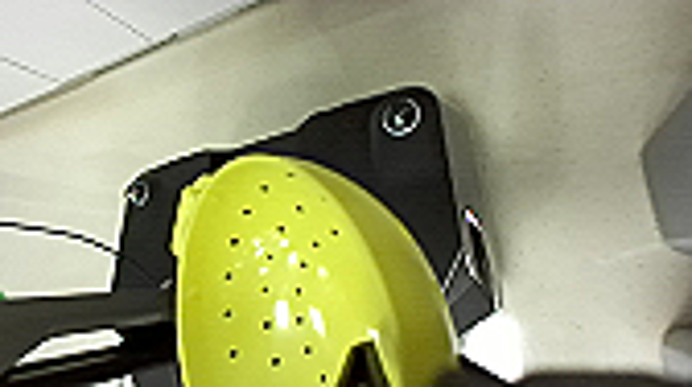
### In terms of depth, which comes first from the camera: the point at (253, 34) or the point at (298, 216)?
the point at (298, 216)

### Need to know if the point at (389, 249) is further from the camera than the point at (570, 76).
nope

### Of the two, the point at (619, 277) and the point at (401, 39), which is closest to the camera?
the point at (619, 277)

### Distance of the point at (364, 302) from camera < 80mm?
nope

